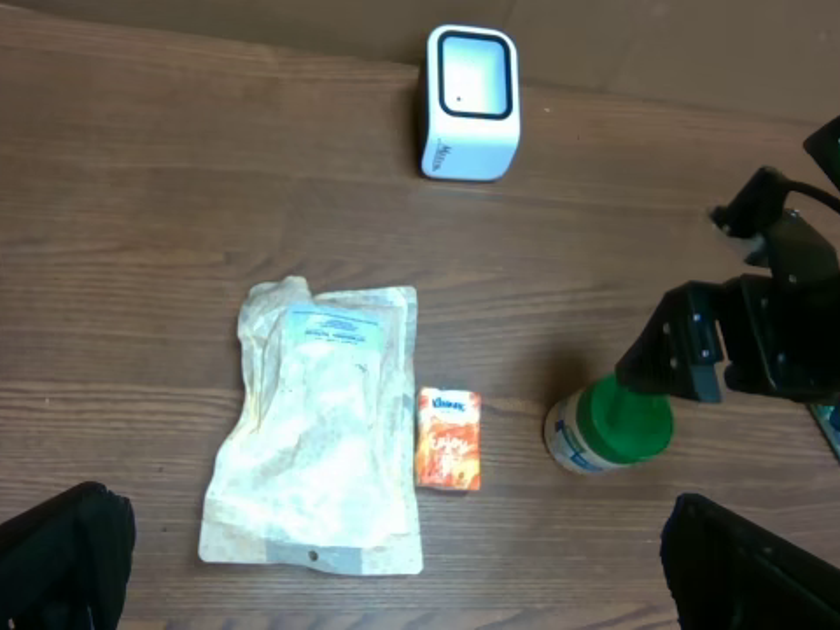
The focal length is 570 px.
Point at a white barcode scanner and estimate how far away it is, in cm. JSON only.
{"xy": [469, 72], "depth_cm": 52.7}
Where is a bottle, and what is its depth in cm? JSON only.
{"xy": [609, 426], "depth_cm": 40.7}
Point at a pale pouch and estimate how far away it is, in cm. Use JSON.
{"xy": [310, 504], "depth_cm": 40.3}
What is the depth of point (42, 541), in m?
0.076
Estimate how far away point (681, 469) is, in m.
0.497
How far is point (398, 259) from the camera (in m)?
0.523
